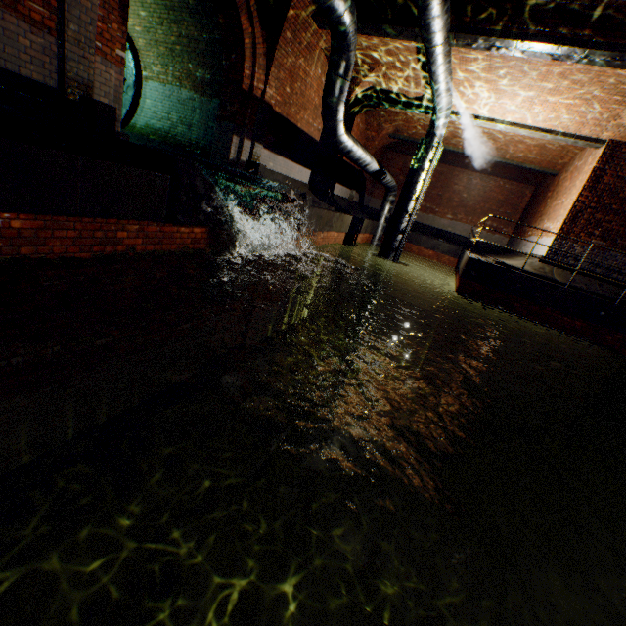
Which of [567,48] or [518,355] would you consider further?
[518,355]

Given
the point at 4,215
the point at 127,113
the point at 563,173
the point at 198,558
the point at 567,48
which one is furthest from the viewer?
the point at 563,173

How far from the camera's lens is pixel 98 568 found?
4.23m

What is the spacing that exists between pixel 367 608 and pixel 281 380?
214 inches

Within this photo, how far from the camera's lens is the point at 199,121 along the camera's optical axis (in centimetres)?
974

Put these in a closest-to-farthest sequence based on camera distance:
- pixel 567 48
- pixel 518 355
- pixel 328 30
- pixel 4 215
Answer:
pixel 4 215 < pixel 567 48 < pixel 328 30 < pixel 518 355

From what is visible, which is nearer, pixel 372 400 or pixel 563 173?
pixel 372 400

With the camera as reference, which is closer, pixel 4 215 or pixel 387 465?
pixel 4 215

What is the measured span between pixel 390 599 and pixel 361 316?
397 inches

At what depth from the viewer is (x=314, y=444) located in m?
7.85

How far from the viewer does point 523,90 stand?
9000mm

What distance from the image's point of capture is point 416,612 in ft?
16.5

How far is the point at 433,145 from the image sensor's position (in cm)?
1152

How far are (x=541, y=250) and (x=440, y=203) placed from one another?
1050cm

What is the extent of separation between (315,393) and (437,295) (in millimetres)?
13414

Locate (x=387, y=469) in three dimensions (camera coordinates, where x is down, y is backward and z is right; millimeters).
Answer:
(3966, -7957, 1902)

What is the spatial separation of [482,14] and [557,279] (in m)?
7.56

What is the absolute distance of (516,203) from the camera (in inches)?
749

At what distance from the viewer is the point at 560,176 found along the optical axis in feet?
44.0

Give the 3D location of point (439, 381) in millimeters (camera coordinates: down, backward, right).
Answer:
(2398, -10883, 4404)

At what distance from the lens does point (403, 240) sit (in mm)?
12484

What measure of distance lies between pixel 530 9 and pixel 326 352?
33.3 feet

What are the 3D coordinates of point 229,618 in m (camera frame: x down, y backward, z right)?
(4.30, -4.41, -1.18)
